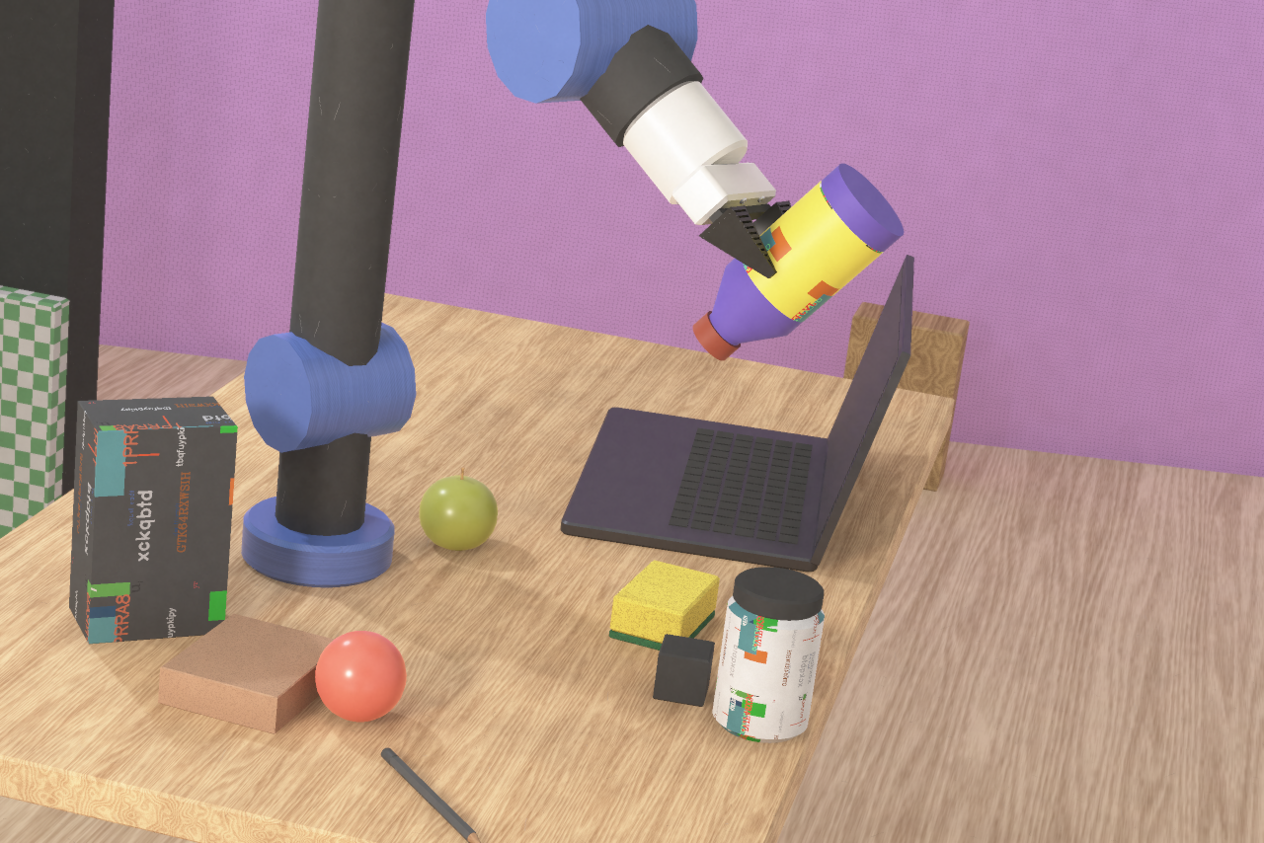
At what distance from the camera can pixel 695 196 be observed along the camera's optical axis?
4.738 feet

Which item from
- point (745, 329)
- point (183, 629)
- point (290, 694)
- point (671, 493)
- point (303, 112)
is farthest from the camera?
point (303, 112)

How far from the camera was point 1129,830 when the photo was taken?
3489mm

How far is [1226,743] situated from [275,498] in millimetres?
2301

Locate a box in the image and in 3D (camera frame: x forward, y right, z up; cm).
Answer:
(245,673), at (163.7, -26.6, -17.3)

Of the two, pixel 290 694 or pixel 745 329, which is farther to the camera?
pixel 290 694

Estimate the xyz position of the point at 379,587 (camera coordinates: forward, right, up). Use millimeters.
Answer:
(1872, -198, -131)

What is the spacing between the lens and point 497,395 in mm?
2350

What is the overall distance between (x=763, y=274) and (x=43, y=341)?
2.19 metres

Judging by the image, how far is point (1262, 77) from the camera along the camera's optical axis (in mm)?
4829

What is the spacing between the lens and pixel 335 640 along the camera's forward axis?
164.0 cm

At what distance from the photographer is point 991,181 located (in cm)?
490.6

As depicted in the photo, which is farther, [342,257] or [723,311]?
[342,257]

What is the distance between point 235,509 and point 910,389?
2.88 metres

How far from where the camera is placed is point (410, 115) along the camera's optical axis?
4.88 meters

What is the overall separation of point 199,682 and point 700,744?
1.150ft

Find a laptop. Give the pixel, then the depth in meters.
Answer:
(740, 469), 2.189 meters

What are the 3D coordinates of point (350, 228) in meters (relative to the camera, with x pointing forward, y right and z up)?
(1.784, -0.211, 0.145)

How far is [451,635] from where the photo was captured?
1.80 metres
